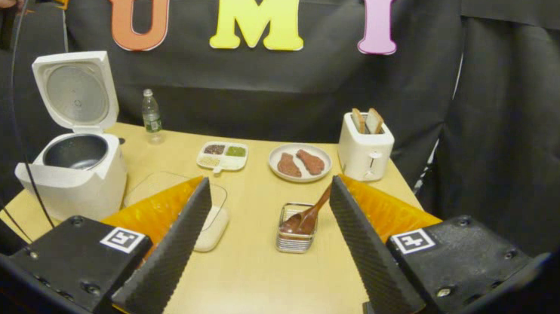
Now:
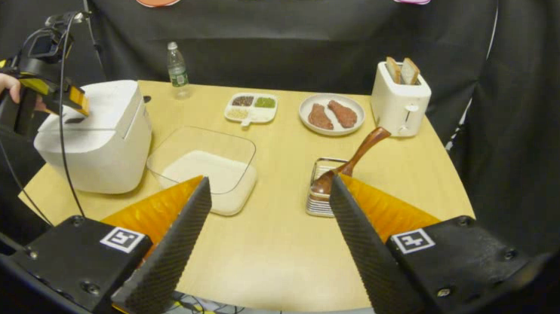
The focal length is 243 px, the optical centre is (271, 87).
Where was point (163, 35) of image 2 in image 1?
[139, 80]
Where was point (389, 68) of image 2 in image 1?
[354, 118]
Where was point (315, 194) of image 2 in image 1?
[284, 234]
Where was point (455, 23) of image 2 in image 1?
[421, 69]
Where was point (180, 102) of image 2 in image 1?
[153, 146]
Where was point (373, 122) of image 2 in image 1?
[339, 169]
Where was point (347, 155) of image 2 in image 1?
[313, 200]
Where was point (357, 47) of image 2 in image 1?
[324, 99]
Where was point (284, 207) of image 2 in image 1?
[255, 248]
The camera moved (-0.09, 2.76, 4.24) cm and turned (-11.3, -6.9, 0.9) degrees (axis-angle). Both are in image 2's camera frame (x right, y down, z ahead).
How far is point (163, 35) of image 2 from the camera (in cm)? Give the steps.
Same point in image 1: (139, 80)
Lens distortion: too large to triangulate
Depth by eye: about 88.3 cm
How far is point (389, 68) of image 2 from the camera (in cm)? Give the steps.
Same point in image 1: (354, 118)
Lens distortion: too large to triangulate
Depth by eye: about 65.6 cm
